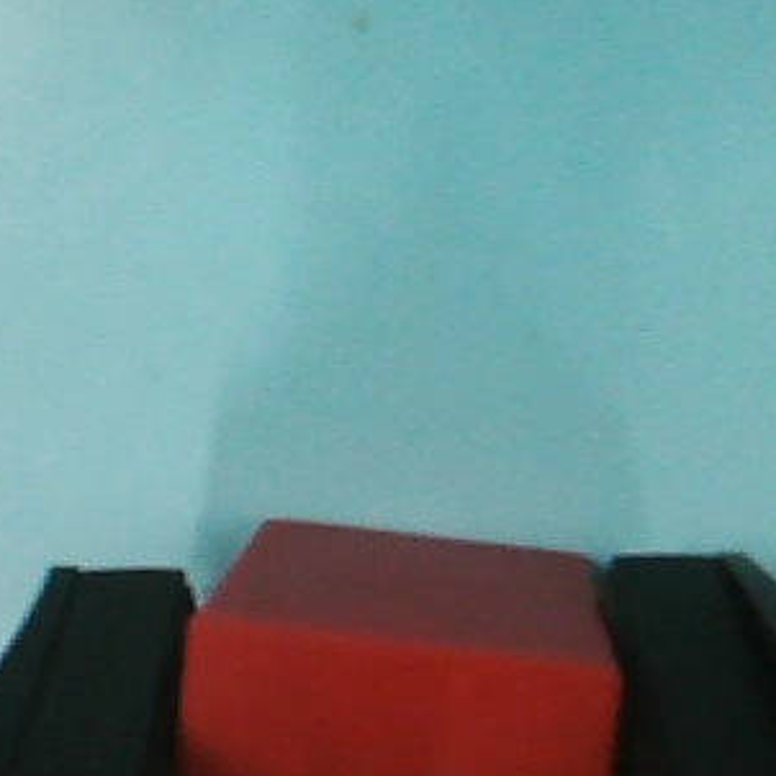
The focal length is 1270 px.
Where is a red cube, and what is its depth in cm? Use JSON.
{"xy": [399, 759], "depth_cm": 9.7}
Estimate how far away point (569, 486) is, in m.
0.145
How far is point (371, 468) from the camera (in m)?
0.147
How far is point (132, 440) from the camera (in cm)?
15.0
